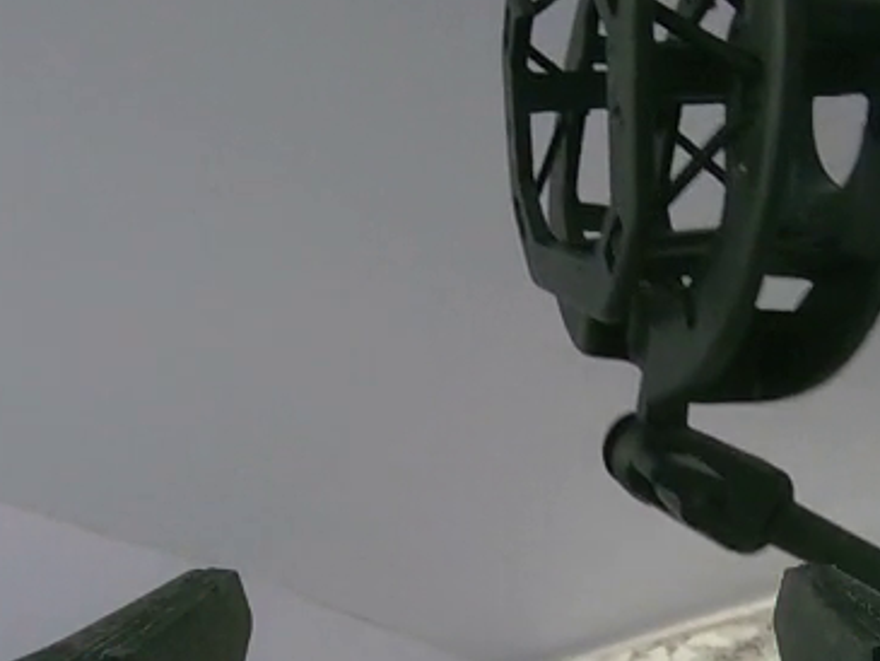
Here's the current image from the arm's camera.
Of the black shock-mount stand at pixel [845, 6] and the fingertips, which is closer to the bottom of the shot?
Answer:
the fingertips
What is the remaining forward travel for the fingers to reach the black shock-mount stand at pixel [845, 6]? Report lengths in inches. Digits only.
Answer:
2.3
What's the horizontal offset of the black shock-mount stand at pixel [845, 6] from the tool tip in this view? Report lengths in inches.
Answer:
1.9 right
